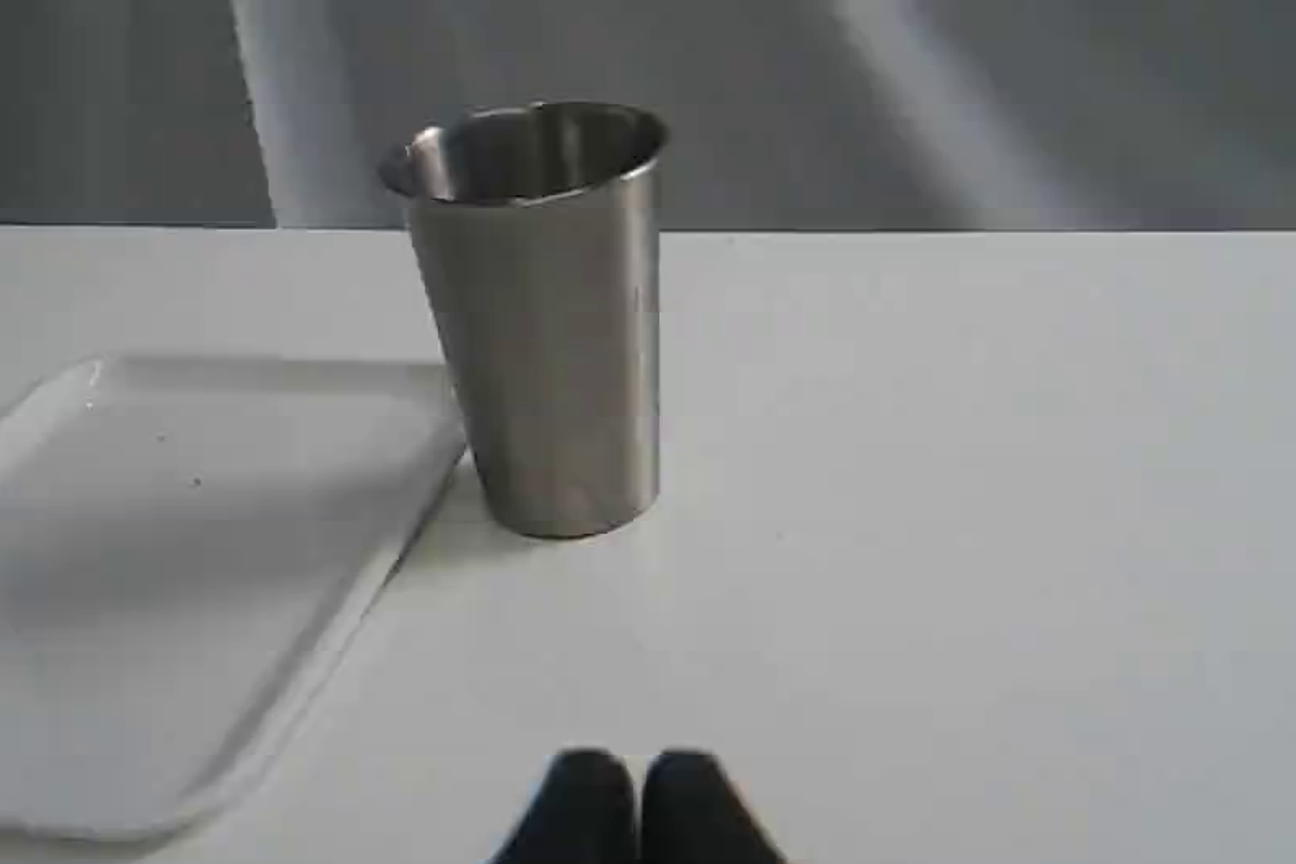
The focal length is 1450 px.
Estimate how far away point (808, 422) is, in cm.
54.8
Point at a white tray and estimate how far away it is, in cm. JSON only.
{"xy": [52, 586], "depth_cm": 48.4}
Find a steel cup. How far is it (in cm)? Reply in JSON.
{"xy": [539, 318], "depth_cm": 43.8}
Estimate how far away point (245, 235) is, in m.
0.749
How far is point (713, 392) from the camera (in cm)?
57.2
